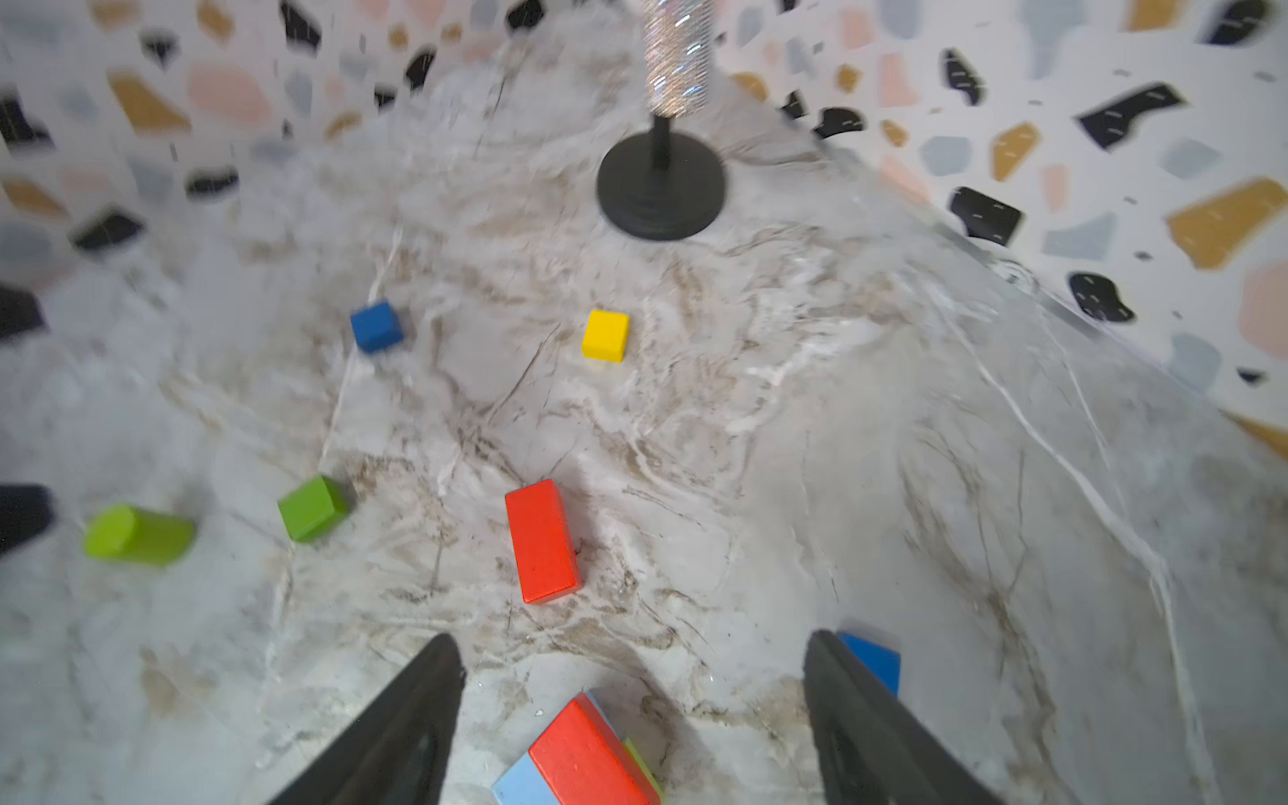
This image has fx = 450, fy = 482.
I need the yellow cube at column 610, row 325 at the blue block at column 378, row 331. Do I move it left or right in the picture?
[A] left
[B] right

[A] left

To get to the green cube at column 315, row 507, must the red block at column 534, row 507 move right or left in the picture?
[A] right
[B] left

[B] left

Quick check: is the red block at column 534, row 507 less than 7 centimetres wide?
[A] No
[B] Yes

[B] Yes

On screen, must the red block at column 534, row 507 move down or up to reach the blue block at column 378, row 331?
[A] down
[B] up

[B] up

Within the camera frame, is the yellow cube at column 610, row 325 situated up or down from the green cube at column 315, row 507?
[A] down
[B] up

[B] up

